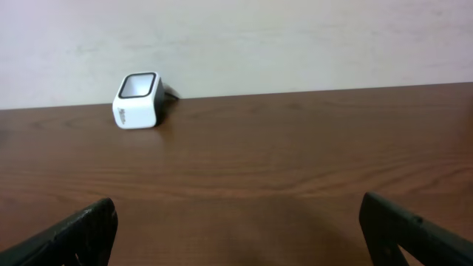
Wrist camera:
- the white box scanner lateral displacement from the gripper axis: Left by 188 mm.
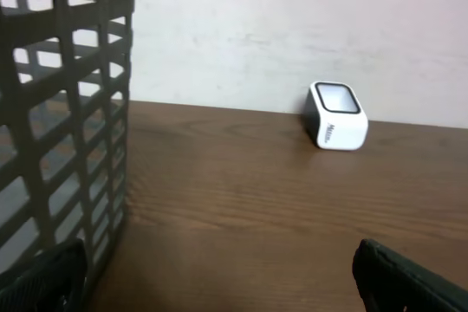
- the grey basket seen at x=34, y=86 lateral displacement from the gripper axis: Left by 71 mm.
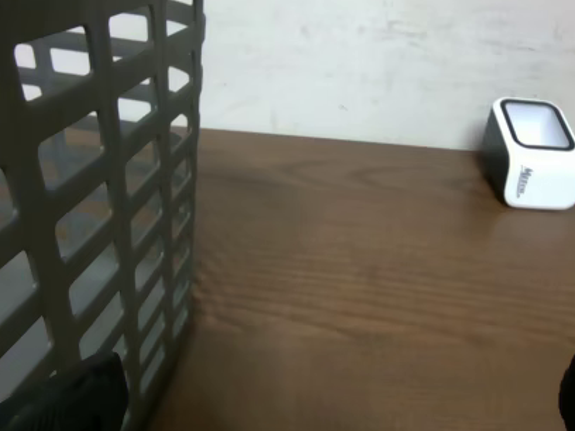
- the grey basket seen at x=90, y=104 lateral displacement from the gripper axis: Left by 69 mm.
